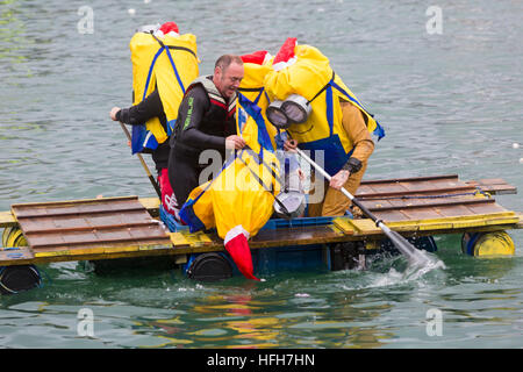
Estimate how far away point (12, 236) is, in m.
18.98
